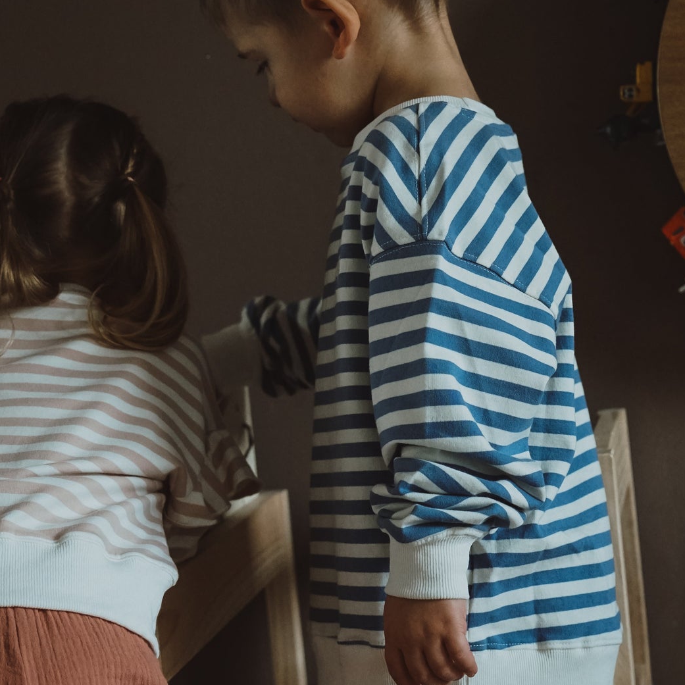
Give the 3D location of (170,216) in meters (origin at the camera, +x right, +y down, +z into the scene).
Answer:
(-0.24, -0.17, 1.42)

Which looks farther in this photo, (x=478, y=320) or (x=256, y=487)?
(x=256, y=487)

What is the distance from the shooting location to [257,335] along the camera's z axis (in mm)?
1067

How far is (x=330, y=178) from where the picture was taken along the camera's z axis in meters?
1.38

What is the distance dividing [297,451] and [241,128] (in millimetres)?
445

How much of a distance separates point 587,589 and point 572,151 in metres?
0.66

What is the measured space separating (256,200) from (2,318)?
60 centimetres

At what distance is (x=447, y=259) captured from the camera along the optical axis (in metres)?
0.72

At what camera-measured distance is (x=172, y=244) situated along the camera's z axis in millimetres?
926

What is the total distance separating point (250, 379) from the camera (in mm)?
1102

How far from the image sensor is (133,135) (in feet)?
3.05

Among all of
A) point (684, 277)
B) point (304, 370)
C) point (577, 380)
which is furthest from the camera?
point (684, 277)

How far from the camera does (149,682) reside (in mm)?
729

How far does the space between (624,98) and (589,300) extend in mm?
255

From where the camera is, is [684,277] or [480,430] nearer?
[480,430]

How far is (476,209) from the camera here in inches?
29.5

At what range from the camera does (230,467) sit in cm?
91

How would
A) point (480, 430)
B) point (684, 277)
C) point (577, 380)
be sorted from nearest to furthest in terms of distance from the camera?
point (480, 430), point (577, 380), point (684, 277)

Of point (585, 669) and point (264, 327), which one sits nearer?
point (585, 669)

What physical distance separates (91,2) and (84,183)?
2.08ft

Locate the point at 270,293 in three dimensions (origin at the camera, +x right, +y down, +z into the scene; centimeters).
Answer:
(-10, -7, 142)

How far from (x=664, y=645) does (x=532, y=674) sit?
2.15 ft

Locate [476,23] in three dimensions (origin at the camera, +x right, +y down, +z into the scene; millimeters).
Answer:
(168, -398, 1292)
